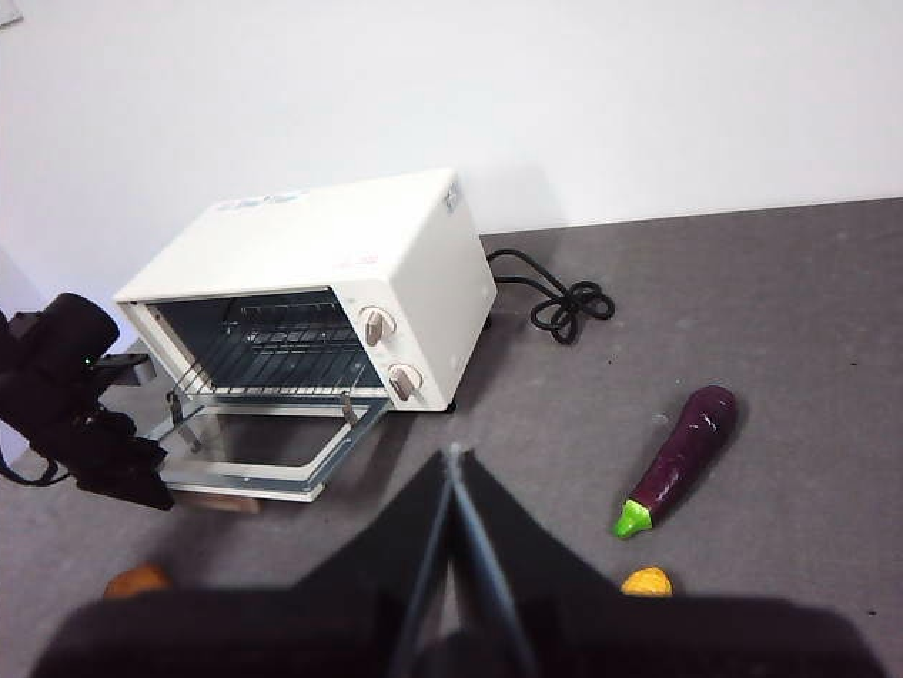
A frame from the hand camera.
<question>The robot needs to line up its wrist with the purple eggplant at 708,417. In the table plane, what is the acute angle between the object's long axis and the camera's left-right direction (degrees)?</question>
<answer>About 47°.</answer>
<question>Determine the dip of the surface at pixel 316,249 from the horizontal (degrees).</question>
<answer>About 0°.</answer>
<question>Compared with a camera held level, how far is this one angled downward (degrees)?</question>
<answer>About 37°.</answer>
